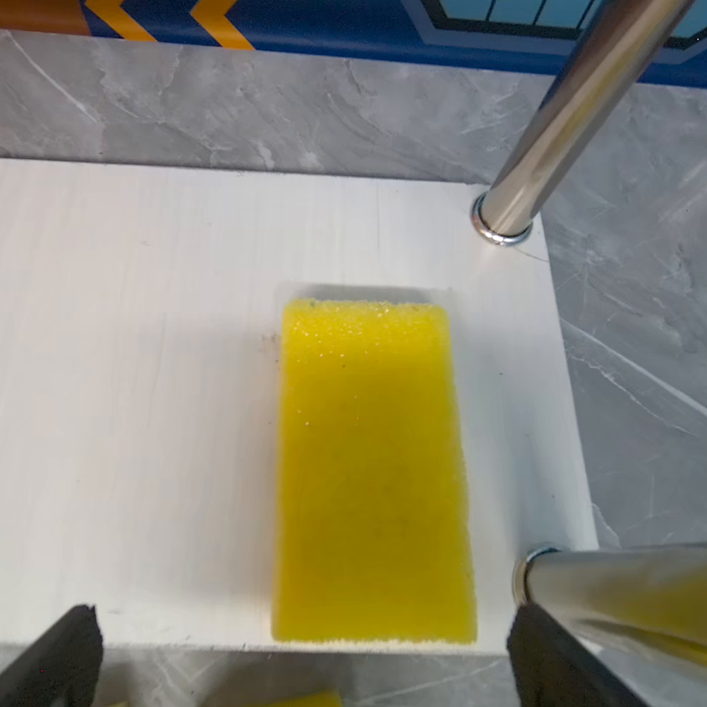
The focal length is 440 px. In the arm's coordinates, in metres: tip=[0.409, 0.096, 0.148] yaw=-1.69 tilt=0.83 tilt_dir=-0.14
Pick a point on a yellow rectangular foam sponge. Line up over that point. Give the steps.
Yellow rectangular foam sponge: at (375, 561)
Where the gripper would land: (301, 604)
Error right in the picture ≈ 0.025 m
Error up in the picture ≈ 0.012 m
Picture right, in the arm's axes = (cos(yaw), sin(yaw)) = (cos(-1.69), sin(-1.69)) = (-0.119, -0.993)
Picture up, in the arm's axes = (-sin(yaw), cos(yaw)) = (0.993, -0.119)
Move = error right · picture right + error up · picture up = 0.025 · (-0.119, -0.993) + 0.012 · (0.993, -0.119) = (0.009, -0.026) m
New position = tip + move = (0.409, 0.096) + (0.009, -0.026) = (0.418, 0.070) m
Length of the move = √(0.009² + (-0.026)²) = 0.028 m
Already lined up (within 0.02 m)? 0.028 ≥ 0.02, so no
